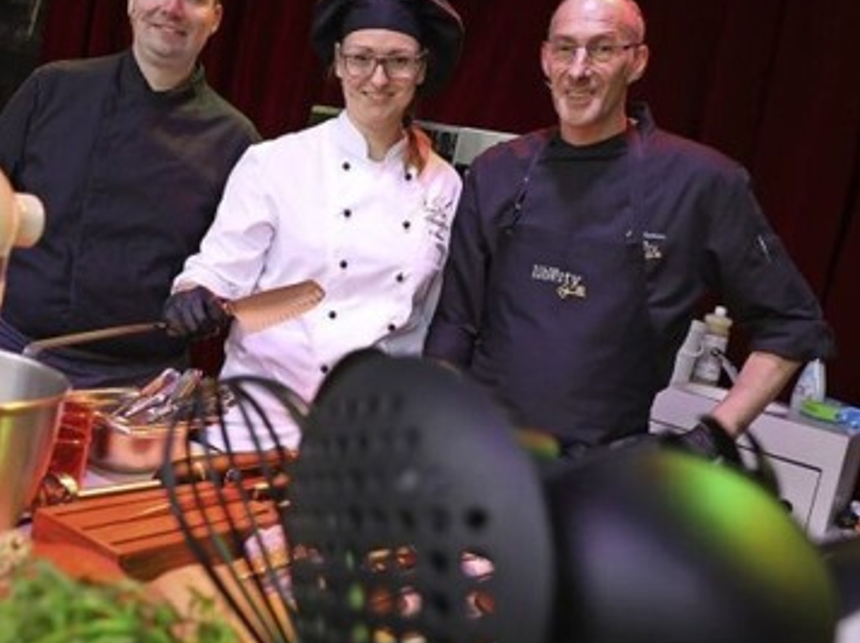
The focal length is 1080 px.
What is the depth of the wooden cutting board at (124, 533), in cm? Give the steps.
Opposite edges: (34, 538), (171, 512)
Physical size ≈ 11.3 cm
Size in the image = √((171 − 34)² + (538 − 512)²) = 139 px
Depth = focal length × physical size / size in the image = 1080 × 11.3 / 139 = 87.8 cm
